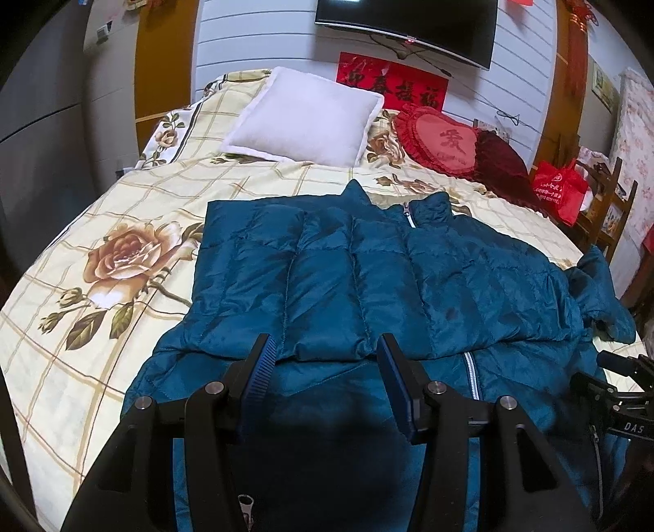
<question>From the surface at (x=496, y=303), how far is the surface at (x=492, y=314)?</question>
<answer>19 mm</answer>
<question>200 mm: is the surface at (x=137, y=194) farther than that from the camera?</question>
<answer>yes</answer>
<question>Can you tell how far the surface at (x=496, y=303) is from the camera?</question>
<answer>218 mm</answer>
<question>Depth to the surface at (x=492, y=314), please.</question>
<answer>207 mm</answer>
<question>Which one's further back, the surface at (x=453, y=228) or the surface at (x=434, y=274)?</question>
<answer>the surface at (x=453, y=228)</answer>
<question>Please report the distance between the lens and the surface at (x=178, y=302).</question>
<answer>230 mm</answer>
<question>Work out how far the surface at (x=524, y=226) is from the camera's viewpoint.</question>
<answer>531 mm</answer>
